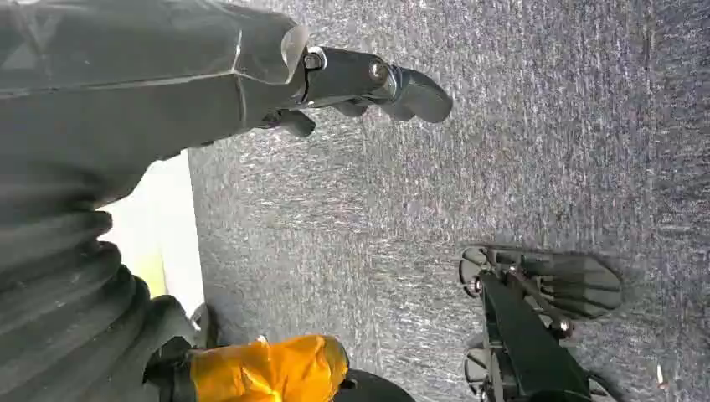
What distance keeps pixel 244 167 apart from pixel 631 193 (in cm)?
106.4

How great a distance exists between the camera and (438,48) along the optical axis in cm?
73.2

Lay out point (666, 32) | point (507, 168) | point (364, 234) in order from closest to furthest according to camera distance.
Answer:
point (666, 32), point (507, 168), point (364, 234)

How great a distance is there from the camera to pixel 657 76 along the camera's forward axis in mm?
526

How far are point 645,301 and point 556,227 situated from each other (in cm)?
17.1

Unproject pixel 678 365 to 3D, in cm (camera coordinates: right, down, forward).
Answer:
(49.3, 25.2, 54.8)

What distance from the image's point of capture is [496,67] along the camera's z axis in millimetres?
667

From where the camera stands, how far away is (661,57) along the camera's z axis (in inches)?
20.49

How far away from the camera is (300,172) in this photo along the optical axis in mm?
1049

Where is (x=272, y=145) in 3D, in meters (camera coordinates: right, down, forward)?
(-0.270, -0.177, 1.112)

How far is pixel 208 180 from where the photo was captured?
4.580 feet

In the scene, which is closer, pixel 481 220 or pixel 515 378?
pixel 515 378

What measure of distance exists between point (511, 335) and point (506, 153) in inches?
15.90

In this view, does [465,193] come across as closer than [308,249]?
Yes

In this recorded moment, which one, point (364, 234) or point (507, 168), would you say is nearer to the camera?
point (507, 168)

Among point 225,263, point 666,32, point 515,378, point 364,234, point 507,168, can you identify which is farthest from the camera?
point 225,263

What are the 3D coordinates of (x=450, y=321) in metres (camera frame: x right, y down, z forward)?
(0.201, 0.265, 0.797)

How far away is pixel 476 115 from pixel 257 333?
3.503 feet

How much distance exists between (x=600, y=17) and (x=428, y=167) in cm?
38.8

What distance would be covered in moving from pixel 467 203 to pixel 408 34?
1.260 feet

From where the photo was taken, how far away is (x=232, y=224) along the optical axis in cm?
132.5

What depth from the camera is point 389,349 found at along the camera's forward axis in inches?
35.96

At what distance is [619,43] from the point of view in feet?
1.801
